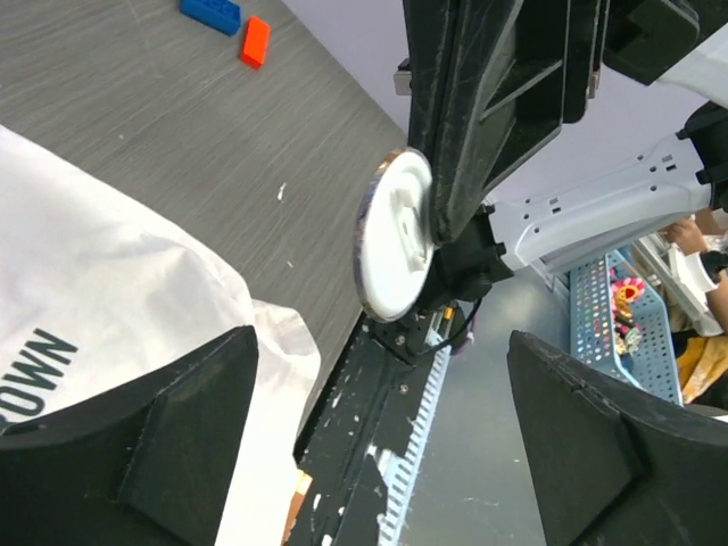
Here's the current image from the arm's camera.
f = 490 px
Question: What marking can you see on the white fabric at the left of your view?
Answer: It has dark capital letters printed on it, with "OWN" readable.

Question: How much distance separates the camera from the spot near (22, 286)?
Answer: 356 millimeters

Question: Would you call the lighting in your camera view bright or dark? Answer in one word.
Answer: Bright

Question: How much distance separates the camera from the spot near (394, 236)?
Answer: 126 millimeters

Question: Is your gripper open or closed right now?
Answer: My gripper is open, with a wide gap between its two dark fingers.

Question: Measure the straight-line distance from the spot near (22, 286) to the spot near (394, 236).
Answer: 339 millimeters

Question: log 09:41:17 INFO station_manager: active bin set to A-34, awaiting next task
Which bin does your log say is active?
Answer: The log says the active bin is A-34.

